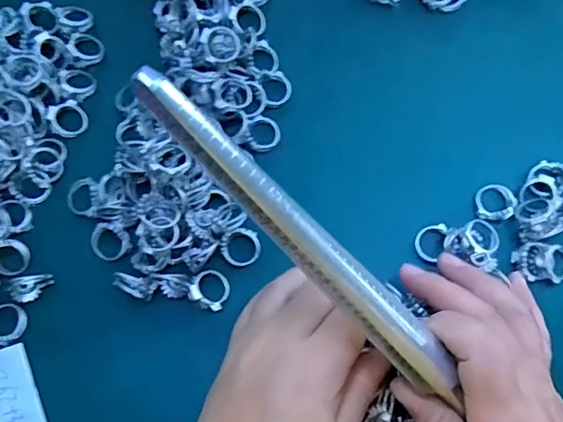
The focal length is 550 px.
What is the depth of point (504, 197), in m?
0.32
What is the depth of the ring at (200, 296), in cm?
30.8
